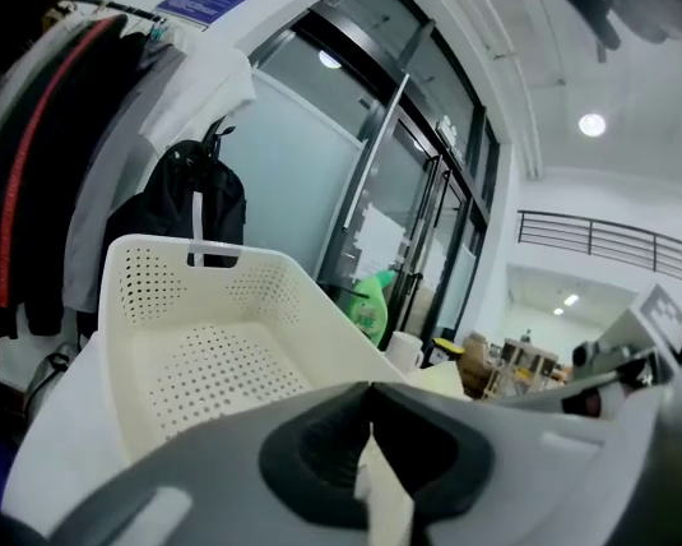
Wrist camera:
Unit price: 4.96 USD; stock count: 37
Ranking the spot at (219, 176) and the spot at (497, 366) by distance from the camera, which comes out farther?
the spot at (497, 366)
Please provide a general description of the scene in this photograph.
The photograph shows an indoor space with white walls, glass doors in dark frames and an upper level with a railing. Garments hang on the left, and a perforated plastic basket, a bottle and a mug stand on a surface in the foreground. Part of the gripper is visible along the bottom edge.
For this image, is the camera closer to the spot at (536, 304) or not, when compared with the spot at (445, 221)?
nope
How far off is the basket seen at (291, 331) from whoever took this picture in centimetres? Round it.
32 centimetres
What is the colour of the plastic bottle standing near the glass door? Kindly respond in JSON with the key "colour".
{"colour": "green"}
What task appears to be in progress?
Unclear; possibly handling items near a basket.
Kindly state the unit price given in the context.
The unit price is 4.96 USD.
